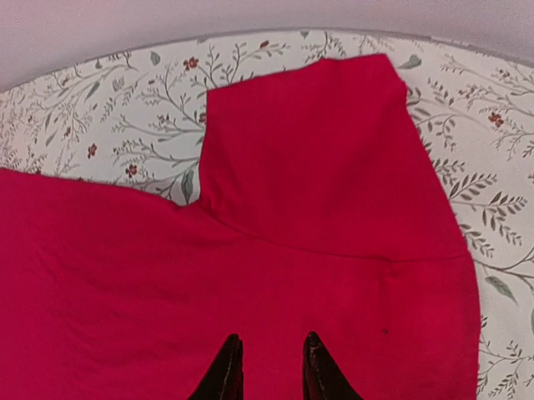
How far should the hand move laterally to line up with the red cloth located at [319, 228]? A rough figure will do. Reply in plain English. Answer: 4 centimetres right to line up with the red cloth.
How far in the gripper's pointing direction does the red cloth lie beyond the fingertips? A rough figure will do. Reply in plain English. Answer: 11 centimetres along the approach axis.
